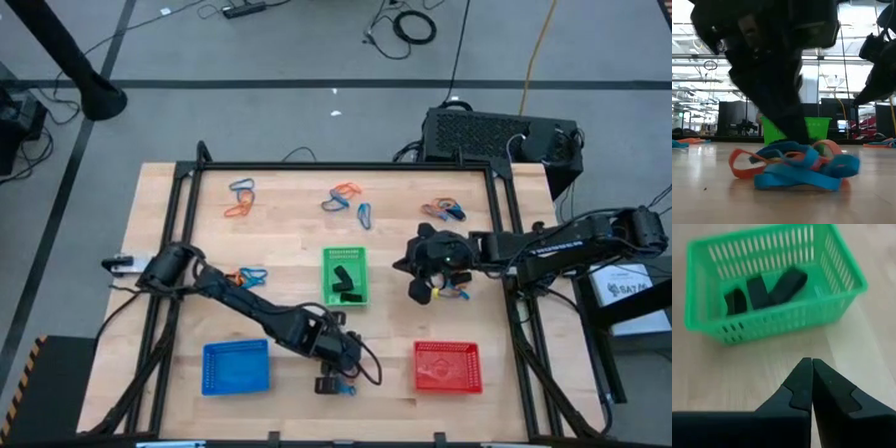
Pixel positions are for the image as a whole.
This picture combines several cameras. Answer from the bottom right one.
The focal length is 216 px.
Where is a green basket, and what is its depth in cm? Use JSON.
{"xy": [772, 282], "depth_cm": 25.5}
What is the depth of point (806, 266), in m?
0.263
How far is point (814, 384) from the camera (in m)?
0.083
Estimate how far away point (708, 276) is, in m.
0.232
